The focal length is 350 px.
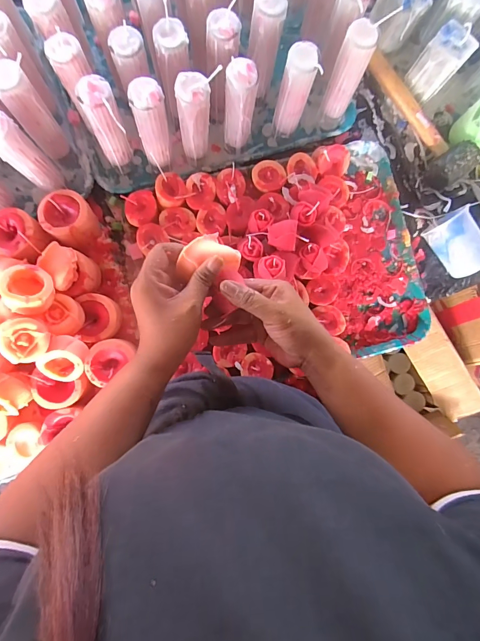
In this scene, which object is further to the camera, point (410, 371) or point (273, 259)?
point (410, 371)

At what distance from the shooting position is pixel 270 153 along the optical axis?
581 mm

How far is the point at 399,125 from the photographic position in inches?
24.11

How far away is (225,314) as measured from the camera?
1.136 feet

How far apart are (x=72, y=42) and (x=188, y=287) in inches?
13.47

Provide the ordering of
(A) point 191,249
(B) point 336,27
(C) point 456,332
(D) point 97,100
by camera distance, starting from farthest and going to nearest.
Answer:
(C) point 456,332
(B) point 336,27
(D) point 97,100
(A) point 191,249

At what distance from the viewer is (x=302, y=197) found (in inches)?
20.65

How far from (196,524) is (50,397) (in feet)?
1.247

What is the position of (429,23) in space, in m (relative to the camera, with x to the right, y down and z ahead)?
(0.308, -0.482, 0.575)

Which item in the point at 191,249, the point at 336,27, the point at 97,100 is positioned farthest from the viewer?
the point at 336,27

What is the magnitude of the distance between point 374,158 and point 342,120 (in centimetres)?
8.2

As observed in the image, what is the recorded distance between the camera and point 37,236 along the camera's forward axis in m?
0.486

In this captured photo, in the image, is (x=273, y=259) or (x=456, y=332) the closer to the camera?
(x=273, y=259)

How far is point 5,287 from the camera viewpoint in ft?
1.328

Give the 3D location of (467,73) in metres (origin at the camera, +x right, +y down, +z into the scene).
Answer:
(0.394, -0.426, 0.611)

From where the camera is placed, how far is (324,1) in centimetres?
49.9

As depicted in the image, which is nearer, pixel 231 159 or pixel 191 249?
pixel 191 249

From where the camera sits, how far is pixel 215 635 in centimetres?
14.0

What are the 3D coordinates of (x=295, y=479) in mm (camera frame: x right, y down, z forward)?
(30, 87, 190)

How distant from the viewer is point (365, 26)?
0.437 metres

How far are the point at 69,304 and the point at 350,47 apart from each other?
1.596 ft

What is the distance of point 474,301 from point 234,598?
88.0cm

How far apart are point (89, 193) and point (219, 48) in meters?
0.278
